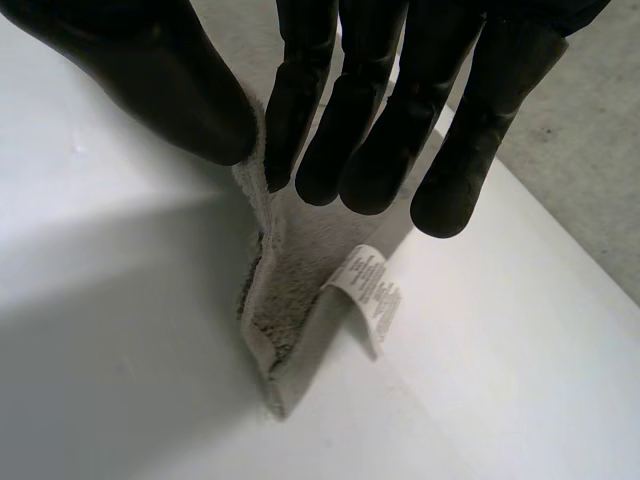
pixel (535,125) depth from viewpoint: 59.4 cm
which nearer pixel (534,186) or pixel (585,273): pixel (585,273)
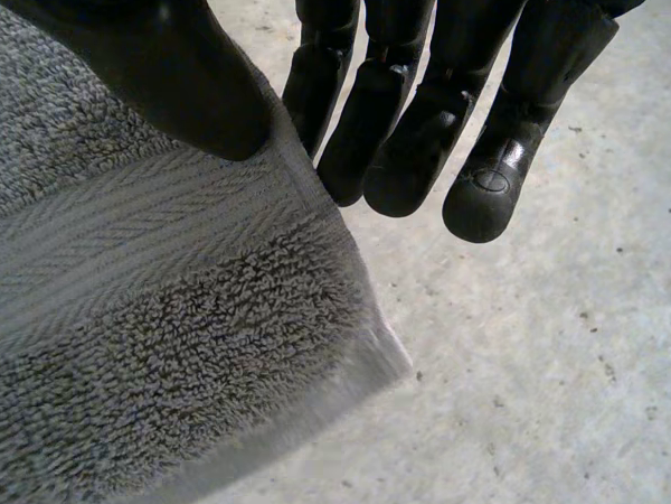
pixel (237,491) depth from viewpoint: 49.0 cm
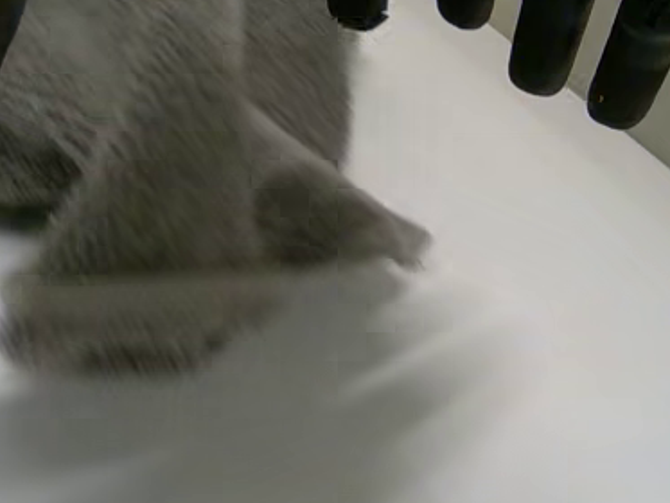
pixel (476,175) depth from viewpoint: 46.1 cm
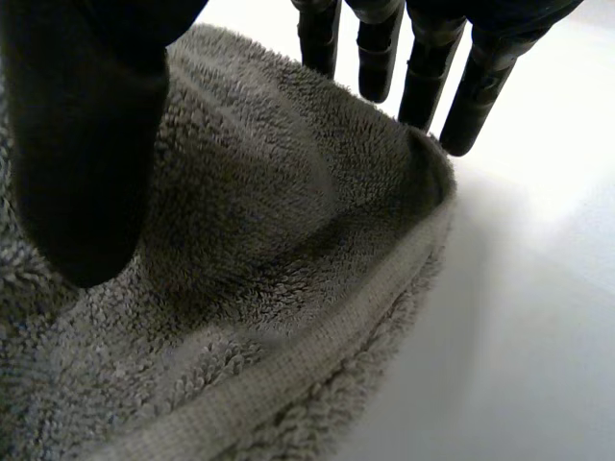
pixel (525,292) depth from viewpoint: 21.9 cm
